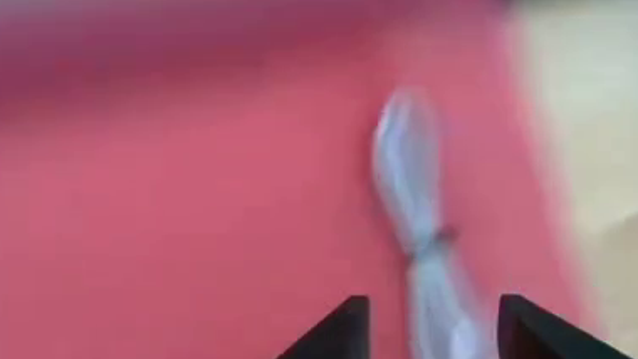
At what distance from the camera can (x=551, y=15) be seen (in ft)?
0.844

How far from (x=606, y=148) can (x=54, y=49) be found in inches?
9.38

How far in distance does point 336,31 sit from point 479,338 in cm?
13.6

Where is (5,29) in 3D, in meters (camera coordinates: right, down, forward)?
(-0.106, -0.051, 0.203)

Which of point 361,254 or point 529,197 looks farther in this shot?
point 529,197

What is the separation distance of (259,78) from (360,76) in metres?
0.041

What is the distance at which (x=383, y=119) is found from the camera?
216 millimetres

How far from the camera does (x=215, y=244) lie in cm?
20.5

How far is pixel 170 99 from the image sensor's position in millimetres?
211

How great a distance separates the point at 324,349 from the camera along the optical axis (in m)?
0.078

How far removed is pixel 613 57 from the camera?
0.859ft

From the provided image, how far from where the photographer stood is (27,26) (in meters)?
0.204

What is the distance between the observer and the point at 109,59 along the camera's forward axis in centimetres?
20.8

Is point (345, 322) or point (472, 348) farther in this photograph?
point (472, 348)

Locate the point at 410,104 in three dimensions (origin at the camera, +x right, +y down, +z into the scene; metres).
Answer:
(0.039, -0.031, 0.230)

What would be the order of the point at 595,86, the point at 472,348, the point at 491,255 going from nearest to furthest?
1. the point at 472,348
2. the point at 491,255
3. the point at 595,86

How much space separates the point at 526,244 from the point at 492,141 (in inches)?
1.91

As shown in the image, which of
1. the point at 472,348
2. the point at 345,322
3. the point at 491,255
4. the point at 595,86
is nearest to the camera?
the point at 345,322

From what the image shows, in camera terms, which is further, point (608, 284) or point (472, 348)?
point (608, 284)

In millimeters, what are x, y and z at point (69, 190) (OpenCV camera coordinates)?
(-85, 4, 198)

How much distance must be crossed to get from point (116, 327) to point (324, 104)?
11.3cm

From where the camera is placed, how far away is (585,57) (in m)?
0.258
